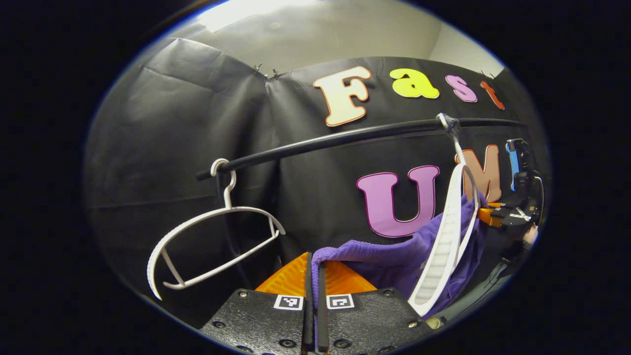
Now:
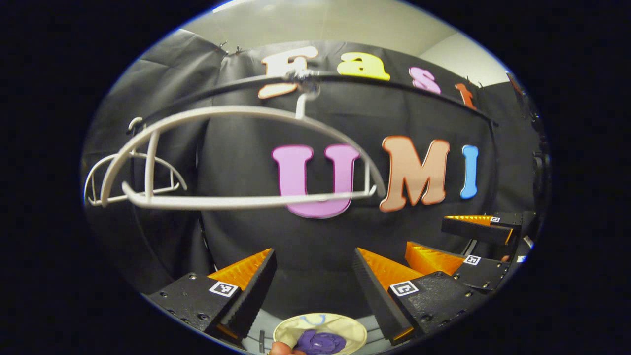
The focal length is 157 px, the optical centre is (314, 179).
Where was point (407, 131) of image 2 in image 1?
[466, 142]
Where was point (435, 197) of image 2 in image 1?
[494, 196]
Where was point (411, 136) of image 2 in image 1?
[471, 147]
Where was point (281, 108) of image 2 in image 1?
hidden
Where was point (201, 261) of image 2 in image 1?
hidden
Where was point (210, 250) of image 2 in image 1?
hidden
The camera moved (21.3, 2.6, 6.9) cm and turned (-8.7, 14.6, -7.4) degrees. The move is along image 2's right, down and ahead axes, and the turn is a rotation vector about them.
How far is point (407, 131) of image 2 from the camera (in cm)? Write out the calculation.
Same point in image 1: (466, 142)
Lens distortion: too large to triangulate
Depth ~ 46.0 cm
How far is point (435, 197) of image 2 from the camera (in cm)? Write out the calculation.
Same point in image 1: (494, 196)
Lens distortion: too large to triangulate
Depth ~ 47.2 cm
